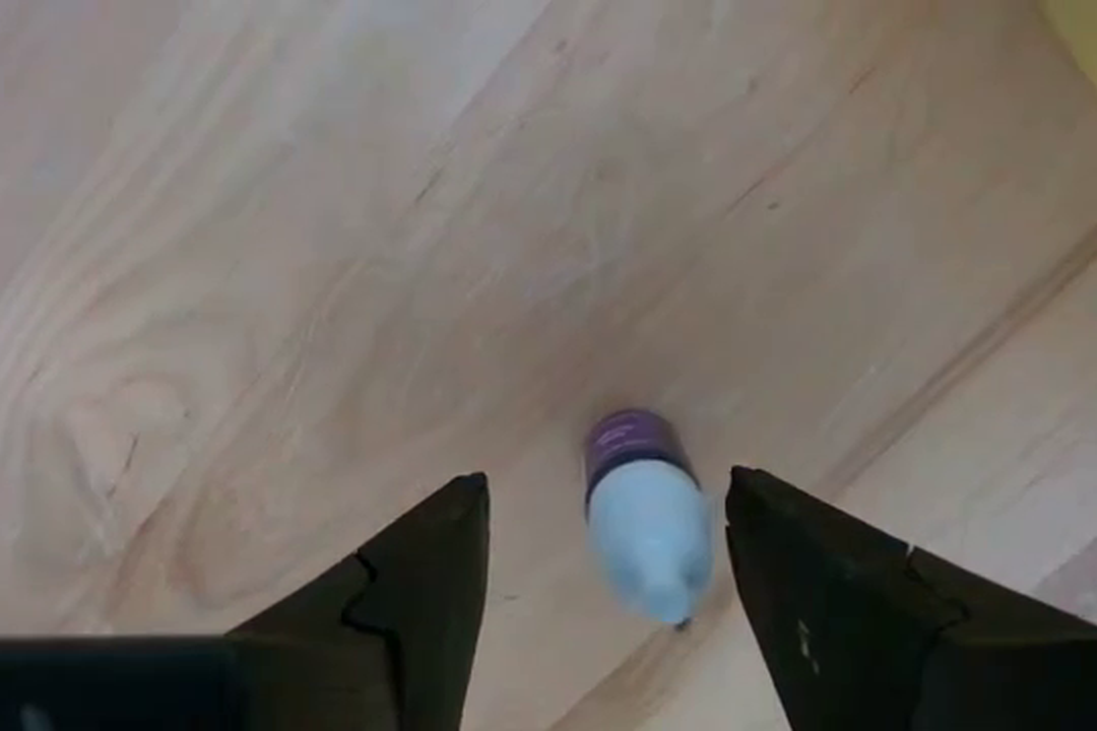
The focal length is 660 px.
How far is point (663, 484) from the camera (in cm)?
9.4
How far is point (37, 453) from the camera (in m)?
0.133
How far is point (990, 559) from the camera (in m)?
0.131
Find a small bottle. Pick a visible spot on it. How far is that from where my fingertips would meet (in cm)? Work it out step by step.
Where the fingertips would meet: pixel (602, 487), depth ≈ 11.0 cm
Small bottle: pixel (647, 504), depth ≈ 9.2 cm
Ahead = object depth - fingertip depth = 9.2 - 11.0 = -1.8 cm
Right of the fingertips ≈ 0.5 cm
Down from the fingertips ≈ -0.1 cm
Total distance = √(ahead² + right² + down²) = √((-1.8)² + 0.5² + (-0.1)²) = 1.9 cm
